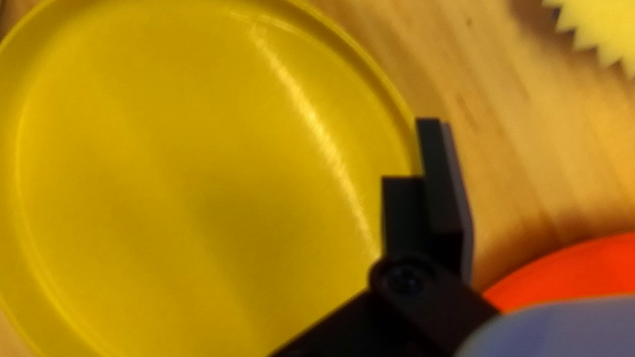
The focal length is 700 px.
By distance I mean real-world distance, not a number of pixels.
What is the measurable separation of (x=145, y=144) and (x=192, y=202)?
38mm

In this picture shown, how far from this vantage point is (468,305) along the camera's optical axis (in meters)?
0.097

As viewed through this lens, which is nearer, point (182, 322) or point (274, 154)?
point (274, 154)

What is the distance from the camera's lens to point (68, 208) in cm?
39.0

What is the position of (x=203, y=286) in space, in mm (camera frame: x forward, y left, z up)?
(384, 61, -58)

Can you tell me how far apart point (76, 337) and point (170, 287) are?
0.220ft

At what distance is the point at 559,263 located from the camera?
322 mm

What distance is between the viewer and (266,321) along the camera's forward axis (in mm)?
380

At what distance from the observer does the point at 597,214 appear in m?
0.317

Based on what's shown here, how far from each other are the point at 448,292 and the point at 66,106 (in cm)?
31.2

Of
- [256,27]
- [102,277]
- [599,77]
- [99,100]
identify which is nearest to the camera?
[599,77]

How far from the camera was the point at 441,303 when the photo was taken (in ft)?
0.322

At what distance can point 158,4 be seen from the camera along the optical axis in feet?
1.105

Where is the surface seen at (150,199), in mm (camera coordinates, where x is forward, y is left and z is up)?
(374, 87, -11)

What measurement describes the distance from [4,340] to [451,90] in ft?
1.015

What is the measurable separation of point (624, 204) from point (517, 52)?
0.278 ft

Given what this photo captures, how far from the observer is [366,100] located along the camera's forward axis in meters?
0.324

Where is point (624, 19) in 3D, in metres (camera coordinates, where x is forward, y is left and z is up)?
(0.249, -0.112, 0.058)

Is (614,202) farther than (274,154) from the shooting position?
No

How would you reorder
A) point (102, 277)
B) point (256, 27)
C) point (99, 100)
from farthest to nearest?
point (102, 277) > point (99, 100) > point (256, 27)

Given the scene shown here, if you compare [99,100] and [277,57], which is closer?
[277,57]

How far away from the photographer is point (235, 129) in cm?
34.8

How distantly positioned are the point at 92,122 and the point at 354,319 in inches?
11.61
